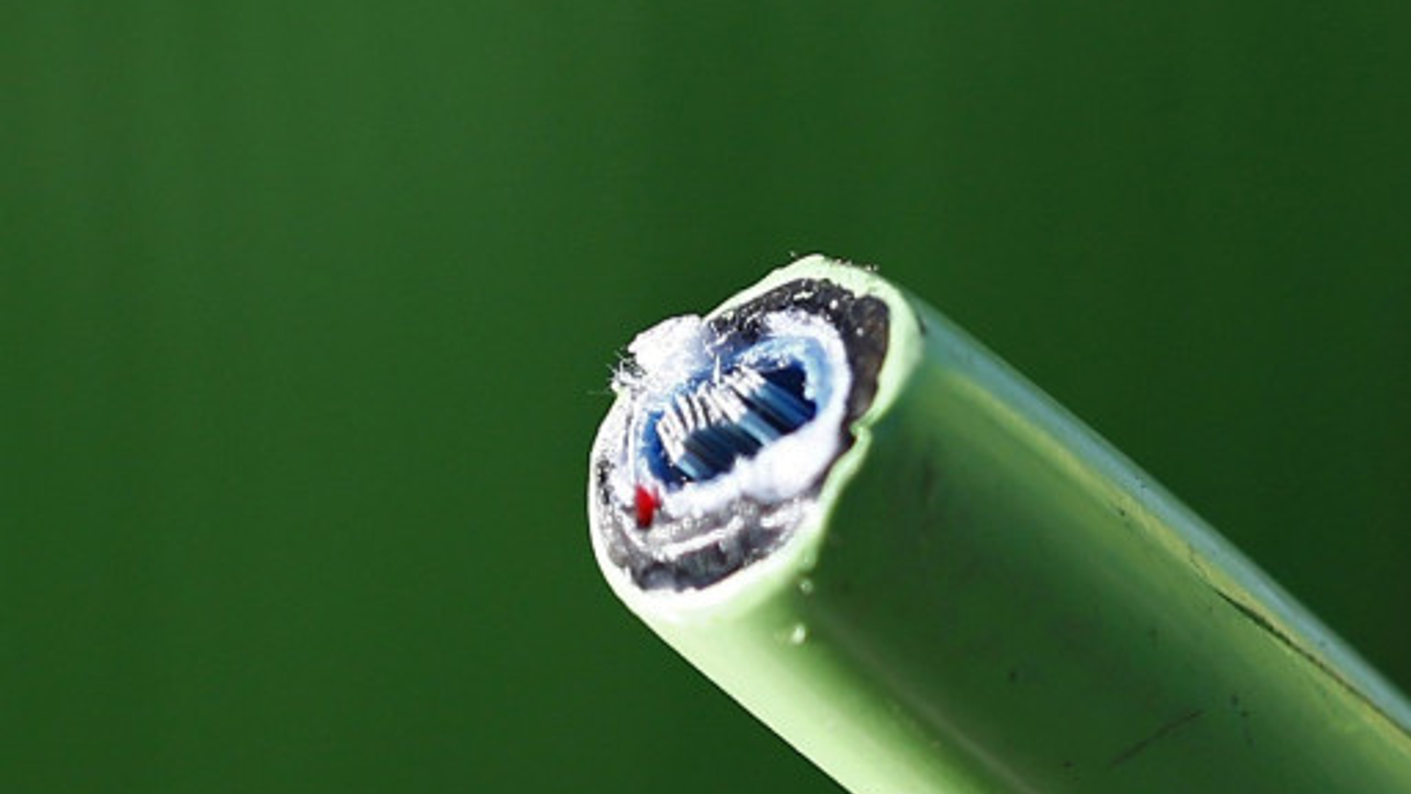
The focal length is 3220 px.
What's the biggest dimension of the cut end of cable near <734, 425> in centimeters? Tell me briefly.
1.1 cm end to end.

Work out how far the cut end of cable near <734, 425> is from the camera's viewpoint. Use centimeters. Tell me briefly.
The cut end of cable near <734, 425> sits about 9.6 cm away.

